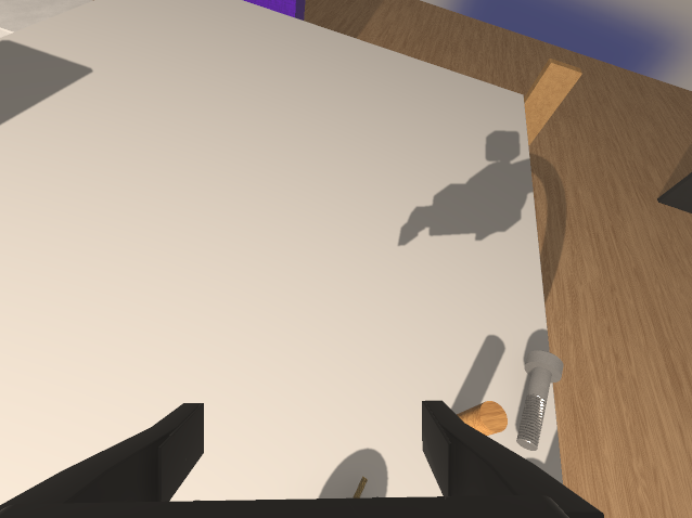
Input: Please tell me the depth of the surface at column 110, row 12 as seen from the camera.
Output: Roughly 71.6 centimeters.
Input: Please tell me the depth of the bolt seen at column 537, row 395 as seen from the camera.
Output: Roughly 36.5 centimeters.
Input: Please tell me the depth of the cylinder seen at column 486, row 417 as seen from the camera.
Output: Roughly 29.0 centimeters.
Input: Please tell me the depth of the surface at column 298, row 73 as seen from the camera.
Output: Roughly 71.8 centimeters.
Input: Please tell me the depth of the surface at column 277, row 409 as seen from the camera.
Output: Roughly 33.4 centimeters.
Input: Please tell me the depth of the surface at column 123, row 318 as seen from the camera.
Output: Roughly 35.6 centimeters.
